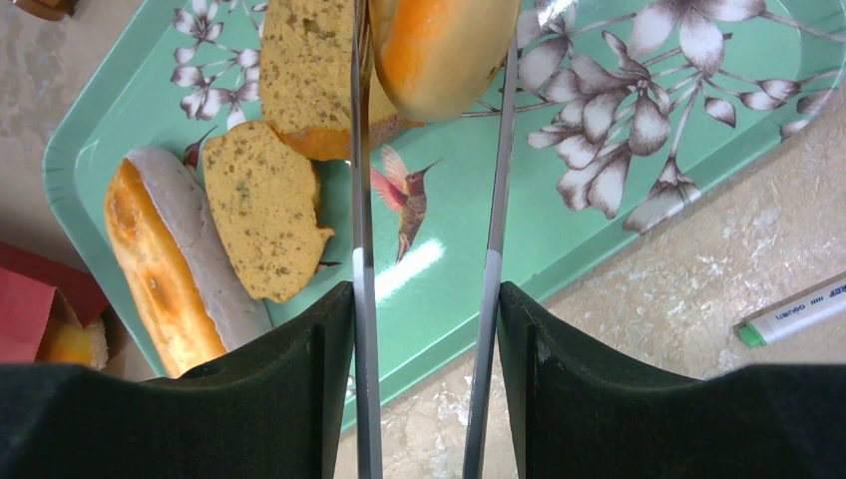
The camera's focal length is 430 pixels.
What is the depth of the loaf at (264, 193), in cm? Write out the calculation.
Physical size ≈ 10.6 cm
Endpoints: (238, 125), (301, 290)
Size in pixels = √((301 - 238)² + (290 - 125)²) = 177 px
Depth = focal length · physical size / size in pixels = 430 · 10.6 / 177 = 25.8 cm
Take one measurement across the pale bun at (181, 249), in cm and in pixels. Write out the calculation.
Physical size ≈ 6.7 cm
Endpoints: (126, 277), (216, 233)
Size in pixels = √((216 - 126)² + (277 - 233)²) = 100 px
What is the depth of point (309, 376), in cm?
9.1
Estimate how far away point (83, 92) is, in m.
0.312
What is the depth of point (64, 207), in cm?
33.9
